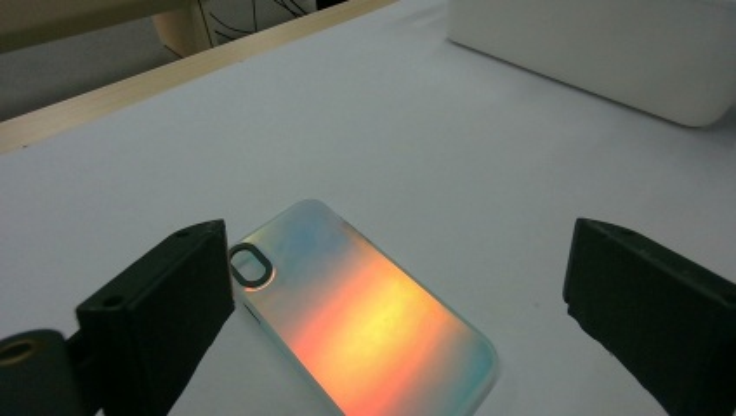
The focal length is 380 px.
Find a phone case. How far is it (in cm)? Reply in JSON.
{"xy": [391, 354], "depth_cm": 18.4}
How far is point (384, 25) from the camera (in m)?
0.47
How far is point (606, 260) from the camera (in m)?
0.08
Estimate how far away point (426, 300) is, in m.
0.20
